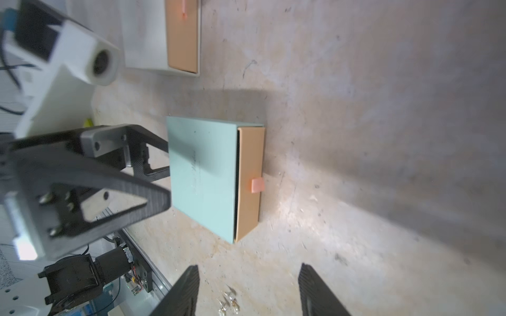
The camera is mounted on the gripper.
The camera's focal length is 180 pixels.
How much should the end effector move right or left, up or down, and forward or back to get to the drawer-style jewelry box at (145, 38)?
Left: 10.4 centimeters, then up: 11.6 centimeters, then forward: 14.4 centimeters
How far sideways must you move the gripper to be aligned with the tan tray at (182, 35)?
Left: 6.3 centimeters
Q: lateral offset of the earrings at (229, 301) from the end effector's fingertips.
Left: 2.9 centimeters
For alignment with the earrings at (229, 301), how much vertical motion in the tool frame does the gripper need?
Down: 16.2 centimeters
Looking at the wrist camera feed, what's the up/down separation between the tan tray at (182, 35) and the gripper's pointing line?
Up: 11.6 centimeters
